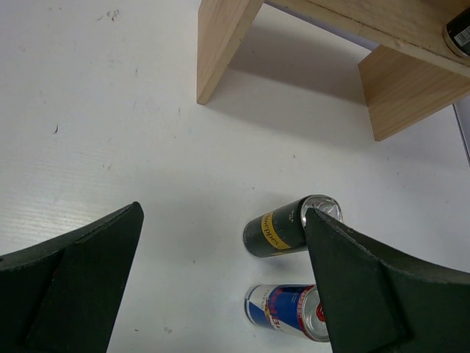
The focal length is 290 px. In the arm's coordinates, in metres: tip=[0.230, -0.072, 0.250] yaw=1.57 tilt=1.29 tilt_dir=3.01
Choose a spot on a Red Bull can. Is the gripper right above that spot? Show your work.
Red Bull can: at (289, 309)
Where the gripper would land: (150, 259)
Offset right in the image ≈ 0.127 m
Offset up in the image ≈ -0.053 m
Image right, in the arm's axes = (cos(yaw), sin(yaw)) = (cos(1.57), sin(1.57)) = (0.001, 1.000)
Image up, in the arm's axes = (-sin(yaw), cos(yaw)) = (-1.000, 0.001)
Move = offset right × image right + offset up × image up = 0.127 × (0.001, 1.000) + (-0.053) × (-1.000, 0.001) = (0.053, 0.127) m
New position = tip + move = (0.230, -0.072) + (0.053, 0.127) = (0.283, 0.055) m
Distance to move = √(0.053² + 0.127²) = 0.138 m
Lined up (within 0.02 m)? 0.138 ≥ 0.02, so no
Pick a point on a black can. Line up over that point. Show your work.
Black can: at (273, 234)
Where the gripper would land: (150, 259)
Offset right in the image ≈ 0.122 m
Offset up in the image ≈ 0.024 m
Image right, in the arm's axes = (cos(yaw), sin(yaw)) = (cos(1.57), sin(1.57)) = (0.001, 1.000)
Image up, in the arm's axes = (-sin(yaw), cos(yaw)) = (-1.000, 0.001)
Move = offset right × image right + offset up × image up = 0.122 × (0.001, 1.000) + 0.024 × (-1.000, 0.001) = (-0.024, 0.122) m
New position = tip + move = (0.230, -0.072) + (-0.024, 0.122) = (0.206, 0.050) m
Distance to move = √((-0.024)² + 0.122²) = 0.124 m
Lined up to begin with (within 0.02 m)? 0.124 ≥ 0.02, so no
